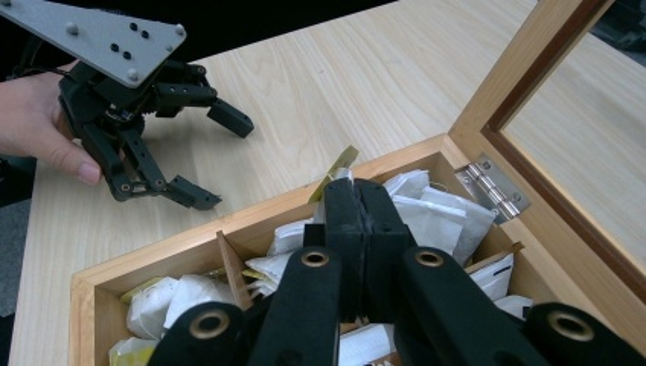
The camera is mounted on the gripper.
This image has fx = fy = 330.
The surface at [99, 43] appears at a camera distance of 18.5 cm.
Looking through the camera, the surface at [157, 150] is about 31.5 cm away.
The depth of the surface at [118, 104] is 22.2 cm.
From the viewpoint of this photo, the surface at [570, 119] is 30.2 cm away.
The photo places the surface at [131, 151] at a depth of 23.6 cm.
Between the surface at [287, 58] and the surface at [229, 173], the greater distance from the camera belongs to the surface at [287, 58].
